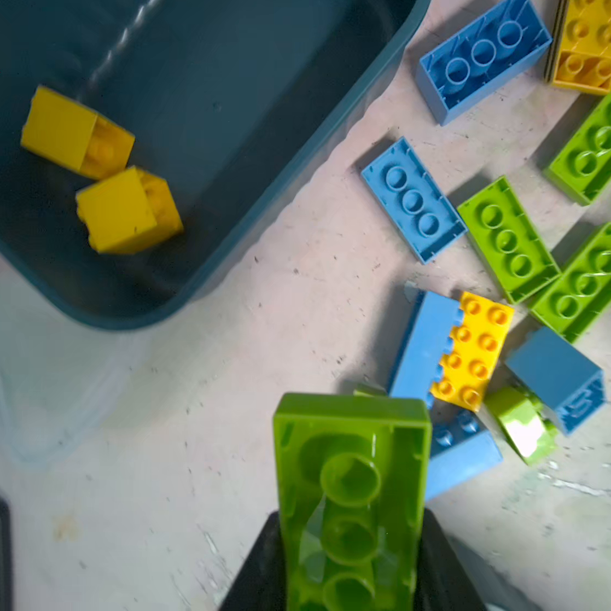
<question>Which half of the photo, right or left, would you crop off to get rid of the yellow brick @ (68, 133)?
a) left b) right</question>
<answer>a</answer>
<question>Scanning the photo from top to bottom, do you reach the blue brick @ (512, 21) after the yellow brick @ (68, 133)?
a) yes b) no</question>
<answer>b</answer>
